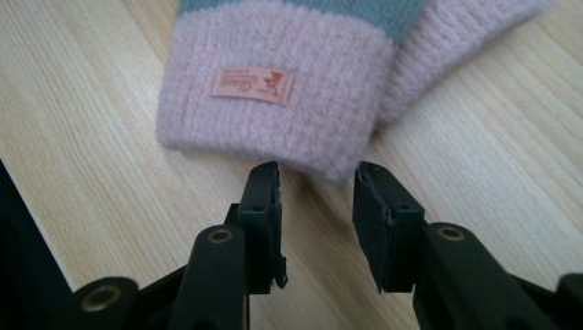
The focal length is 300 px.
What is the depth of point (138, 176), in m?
0.12
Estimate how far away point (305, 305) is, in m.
0.11
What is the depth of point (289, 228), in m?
0.12
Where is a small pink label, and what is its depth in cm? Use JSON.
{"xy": [257, 77], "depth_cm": 10.1}
